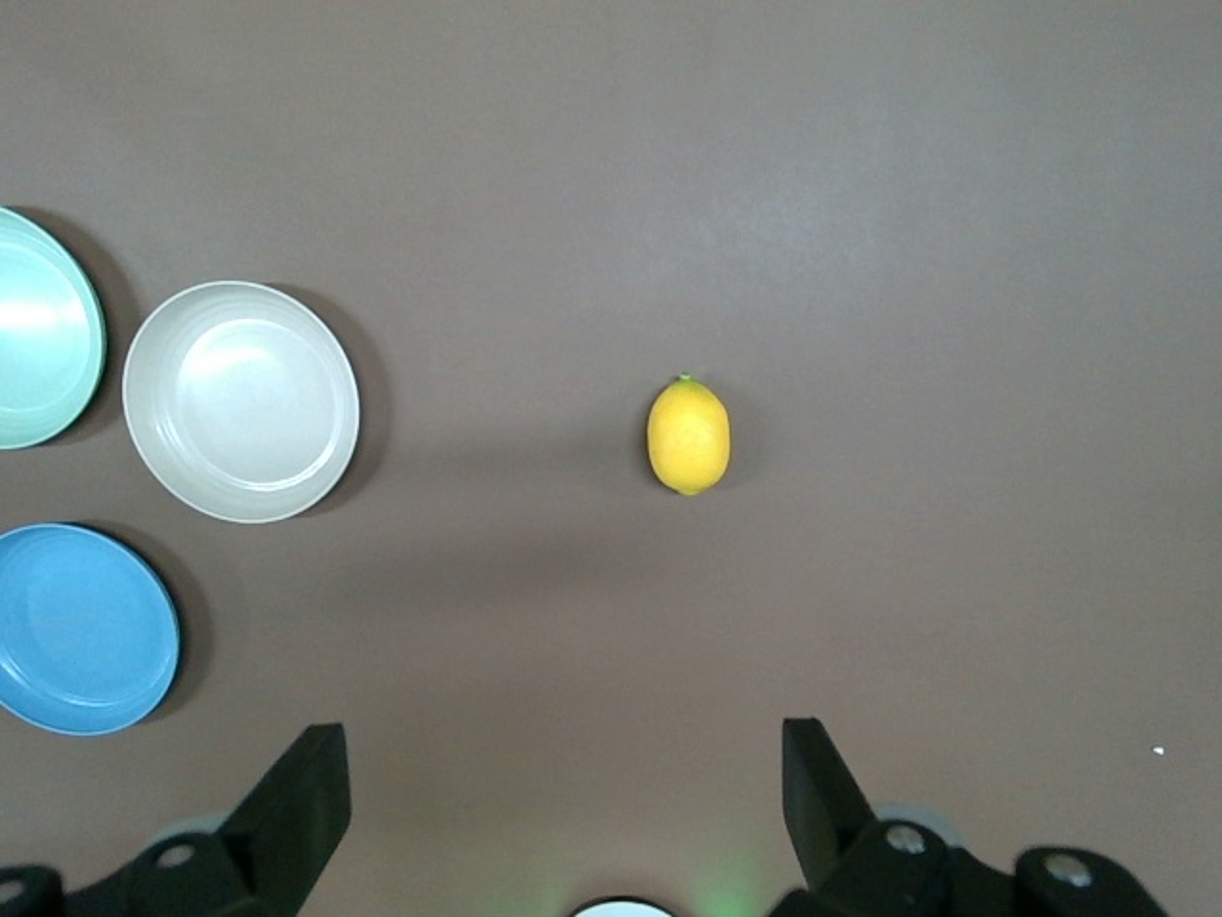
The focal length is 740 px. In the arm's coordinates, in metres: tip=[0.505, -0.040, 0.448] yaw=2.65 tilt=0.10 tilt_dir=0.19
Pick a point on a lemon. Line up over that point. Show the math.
Lemon: pixel (690, 421)
Where the gripper would land: (639, 435)
Gap right in the picture ≈ 0.040 m
Gap up in the picture ≈ 0.019 m
Picture right, in the arm's axes = (cos(yaw), sin(yaw)) = (cos(2.65), sin(2.65)) = (-0.882, 0.472)
Picture up, in the arm's axes = (-sin(yaw), cos(yaw)) = (-0.472, -0.882)
Move = gap right * picture right + gap up * picture up = 0.040 * (-0.882, 0.472) + 0.019 * (-0.472, -0.882) = (-0.044, 0.002) m
Target = tip + move = (0.505, -0.040) + (-0.044, 0.002) = (0.461, -0.038) m
Length of the move = sqrt((-0.044)^2 + 0.002^2) = 0.044 m
Lined up before the move (within 0.02 m)? 0.044 >= 0.02, so no
